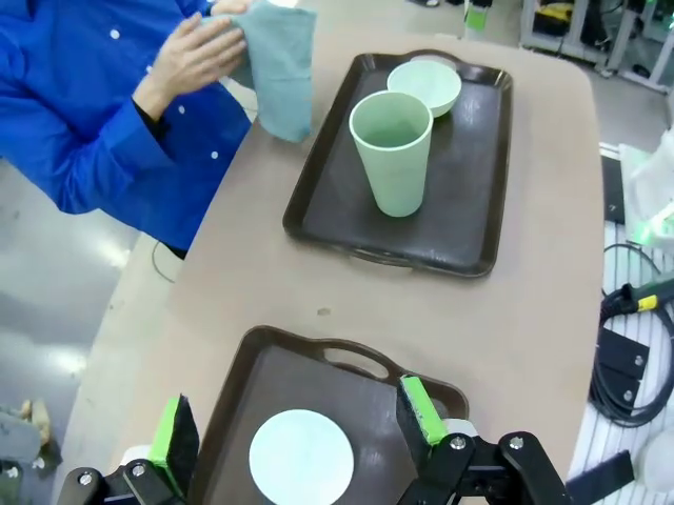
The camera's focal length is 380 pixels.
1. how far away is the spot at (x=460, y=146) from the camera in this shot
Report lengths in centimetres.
53.6
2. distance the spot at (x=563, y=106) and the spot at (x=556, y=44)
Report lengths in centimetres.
164.7
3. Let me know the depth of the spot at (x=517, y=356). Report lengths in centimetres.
41.4
